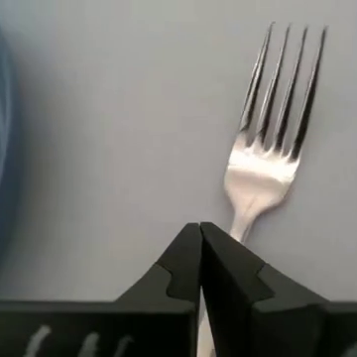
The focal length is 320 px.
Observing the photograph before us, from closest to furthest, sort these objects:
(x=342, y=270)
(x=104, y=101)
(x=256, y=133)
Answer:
1. (x=342, y=270)
2. (x=256, y=133)
3. (x=104, y=101)

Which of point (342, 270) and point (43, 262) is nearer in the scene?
point (342, 270)

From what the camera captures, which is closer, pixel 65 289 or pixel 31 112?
pixel 65 289

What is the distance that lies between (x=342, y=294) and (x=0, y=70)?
0.18 metres

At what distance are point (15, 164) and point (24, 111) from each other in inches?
1.14

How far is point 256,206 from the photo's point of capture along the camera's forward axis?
121mm

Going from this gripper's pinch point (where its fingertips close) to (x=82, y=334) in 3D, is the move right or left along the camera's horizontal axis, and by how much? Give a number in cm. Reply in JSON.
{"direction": "left", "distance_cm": 1.7}

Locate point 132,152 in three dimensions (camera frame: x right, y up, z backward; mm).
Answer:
(-20, 12, -142)

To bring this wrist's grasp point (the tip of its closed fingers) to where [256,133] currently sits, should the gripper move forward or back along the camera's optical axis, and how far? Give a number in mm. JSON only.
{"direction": "forward", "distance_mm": 21}

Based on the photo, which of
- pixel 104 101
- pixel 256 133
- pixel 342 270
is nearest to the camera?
pixel 342 270

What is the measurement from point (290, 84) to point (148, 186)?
0.07 metres

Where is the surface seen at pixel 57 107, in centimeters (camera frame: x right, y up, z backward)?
(-6.0, 3.6, -16.0)

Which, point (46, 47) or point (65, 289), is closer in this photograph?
point (65, 289)

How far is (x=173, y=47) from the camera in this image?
152mm

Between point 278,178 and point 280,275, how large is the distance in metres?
0.06

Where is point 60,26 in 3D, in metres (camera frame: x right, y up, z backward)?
(-0.065, 0.084, -0.176)

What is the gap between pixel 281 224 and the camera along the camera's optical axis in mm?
119

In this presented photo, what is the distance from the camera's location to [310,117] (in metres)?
0.13

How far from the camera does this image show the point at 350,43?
0.13 m

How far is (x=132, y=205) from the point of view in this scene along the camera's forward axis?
0.14m

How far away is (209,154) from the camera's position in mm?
133

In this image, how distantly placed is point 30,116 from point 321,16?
0.14 metres

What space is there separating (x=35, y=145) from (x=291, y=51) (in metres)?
0.12

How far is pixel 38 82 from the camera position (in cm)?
16.8

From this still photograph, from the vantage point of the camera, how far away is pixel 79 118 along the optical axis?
0.506ft

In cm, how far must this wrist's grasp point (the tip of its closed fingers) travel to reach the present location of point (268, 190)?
3.3

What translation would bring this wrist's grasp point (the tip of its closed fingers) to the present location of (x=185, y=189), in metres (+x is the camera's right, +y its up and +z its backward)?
(-0.004, 0.015, -0.022)
